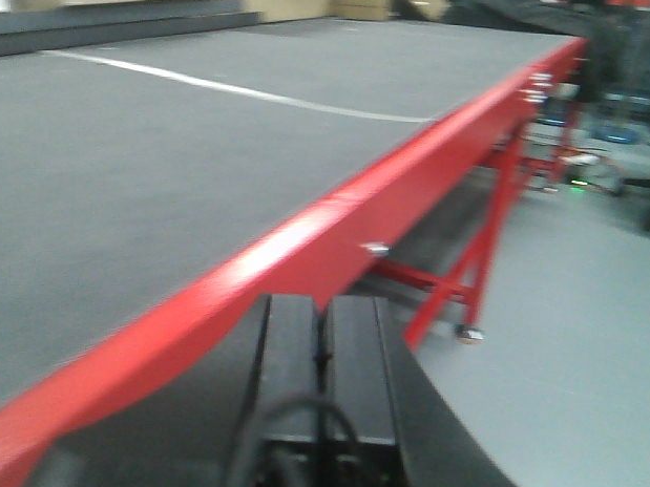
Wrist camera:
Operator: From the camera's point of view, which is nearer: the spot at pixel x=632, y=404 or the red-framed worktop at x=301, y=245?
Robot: The red-framed worktop at x=301, y=245, it seems.
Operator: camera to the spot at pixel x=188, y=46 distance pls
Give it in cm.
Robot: I'd estimate 124 centimetres.
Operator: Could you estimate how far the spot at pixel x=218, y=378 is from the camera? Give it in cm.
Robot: 9 centimetres.
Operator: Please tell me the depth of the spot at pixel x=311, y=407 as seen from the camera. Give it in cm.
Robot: Its depth is about 8 centimetres.
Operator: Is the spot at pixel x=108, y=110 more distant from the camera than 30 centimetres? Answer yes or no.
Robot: yes
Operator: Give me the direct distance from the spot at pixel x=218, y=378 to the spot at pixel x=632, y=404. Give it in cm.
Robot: ~199 centimetres
